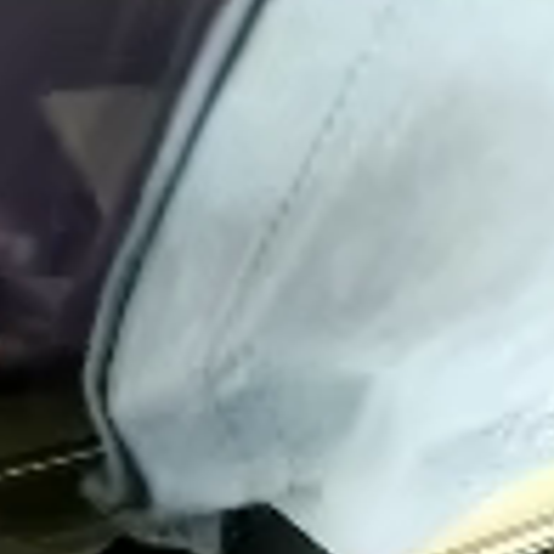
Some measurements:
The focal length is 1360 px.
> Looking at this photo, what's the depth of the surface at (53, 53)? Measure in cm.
11.7
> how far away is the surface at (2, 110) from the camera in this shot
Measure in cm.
11.8
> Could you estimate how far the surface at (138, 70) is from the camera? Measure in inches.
4.9
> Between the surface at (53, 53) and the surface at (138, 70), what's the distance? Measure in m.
0.010
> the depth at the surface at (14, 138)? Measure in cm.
12.1
